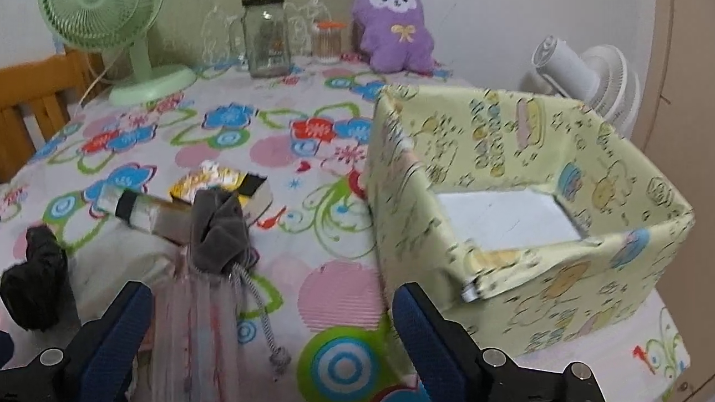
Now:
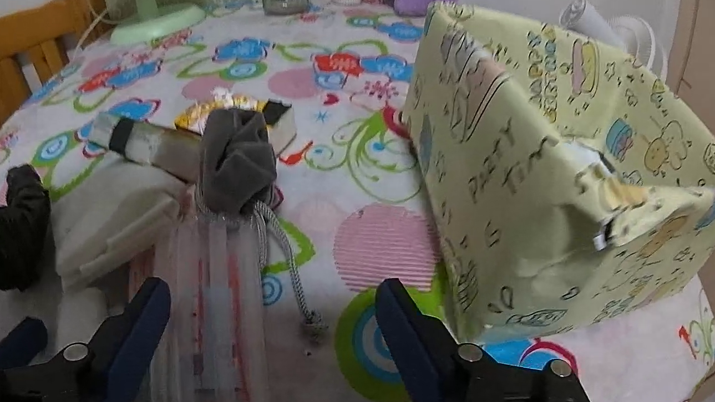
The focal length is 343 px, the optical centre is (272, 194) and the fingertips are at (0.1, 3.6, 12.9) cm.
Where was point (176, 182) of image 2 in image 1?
[171, 246]
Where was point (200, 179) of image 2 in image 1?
[190, 245]
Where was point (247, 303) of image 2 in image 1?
[226, 341]
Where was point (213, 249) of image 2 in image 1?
[199, 300]
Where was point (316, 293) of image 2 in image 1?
[283, 333]
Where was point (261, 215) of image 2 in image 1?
[237, 275]
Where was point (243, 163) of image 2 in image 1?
[222, 235]
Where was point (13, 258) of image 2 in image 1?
[38, 305]
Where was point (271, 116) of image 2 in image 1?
[249, 189]
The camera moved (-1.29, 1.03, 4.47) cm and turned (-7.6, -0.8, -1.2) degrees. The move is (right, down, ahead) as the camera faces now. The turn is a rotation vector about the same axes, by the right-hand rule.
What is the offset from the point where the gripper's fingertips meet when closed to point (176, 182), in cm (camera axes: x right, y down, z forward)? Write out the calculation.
Match in image 1: (171, 246)
Lens distortion: too large to triangulate
Estimated depth ≈ 16.7 cm
Right of the camera = (x - centre x) · depth / focal length = (176 - 272) · 16.7 / 343 = -4.7 cm
Down from the camera = (y - centre y) · depth / focal length = (182 - 194) · 16.7 / 343 = -0.6 cm
From the fingertips = (right, down, depth) - fingertips = (-4.7, -0.6, 16.7) - (0.1, 3.6, 12.9) = (-4.8, -4.2, 3.8) cm
Would the fingertips close on that exact spot? no
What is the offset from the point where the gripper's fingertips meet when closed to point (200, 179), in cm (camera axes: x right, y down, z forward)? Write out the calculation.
Match in image 1: (190, 245)
Lens distortion: too large to triangulate
Estimated depth ≈ 16.2 cm
Right of the camera = (x - centre x) · depth / focal length = (200 - 272) · 16.2 / 343 = -3.4 cm
Down from the camera = (y - centre y) · depth / focal length = (179 - 194) · 16.2 / 343 = -0.7 cm
From the fingertips = (right, down, depth) - fingertips = (-3.4, -0.7, 16.2) - (0.1, 3.6, 12.9) = (-3.5, -4.3, 3.3) cm
Would the fingertips close on that exact spot? no
